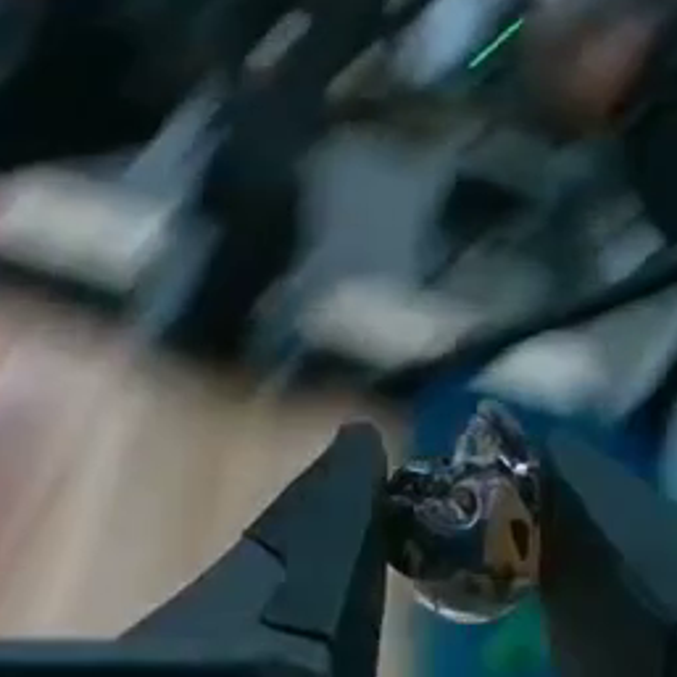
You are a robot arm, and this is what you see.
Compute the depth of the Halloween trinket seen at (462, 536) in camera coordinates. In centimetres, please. Around 9.3 cm.
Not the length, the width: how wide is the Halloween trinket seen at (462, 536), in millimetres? 18 mm or so.
